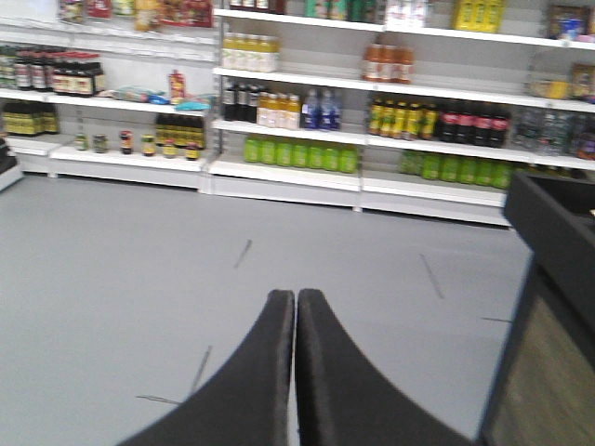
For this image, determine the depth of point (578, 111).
about 263.3 centimeters
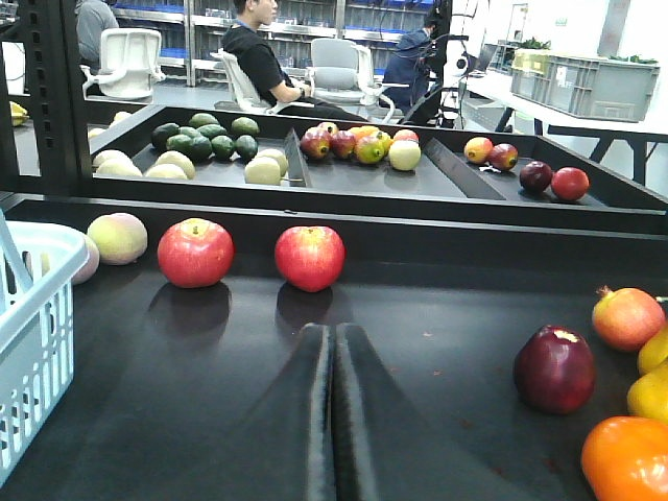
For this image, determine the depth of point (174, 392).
about 52.1 centimeters
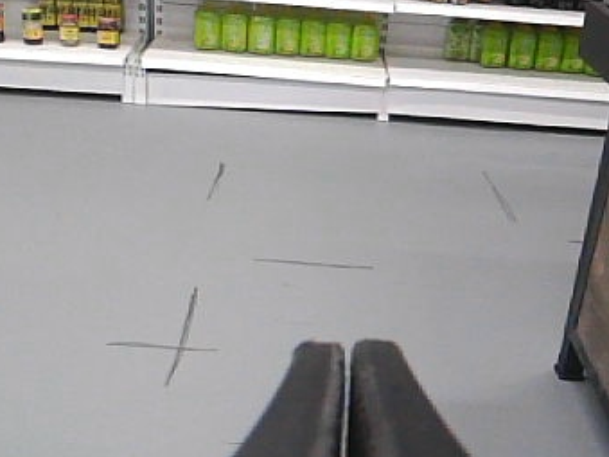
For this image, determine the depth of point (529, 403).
about 175.0 centimeters
